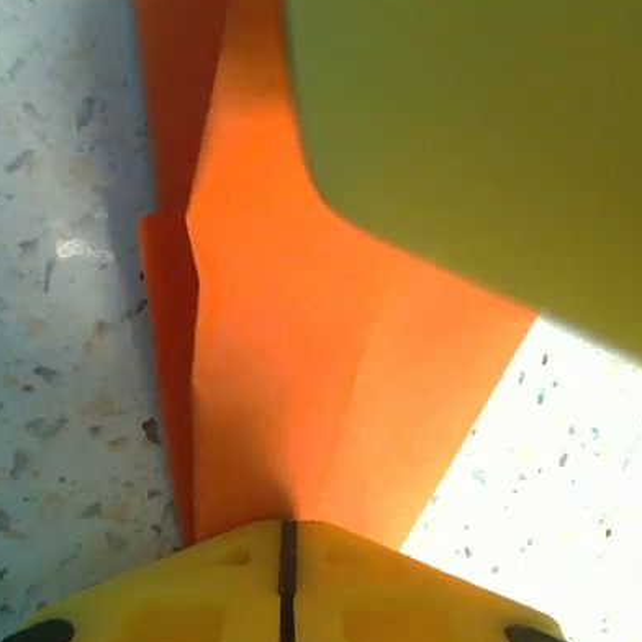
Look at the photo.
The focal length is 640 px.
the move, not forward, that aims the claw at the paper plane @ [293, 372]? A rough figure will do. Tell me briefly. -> About 0 inches right and 1 inch up.
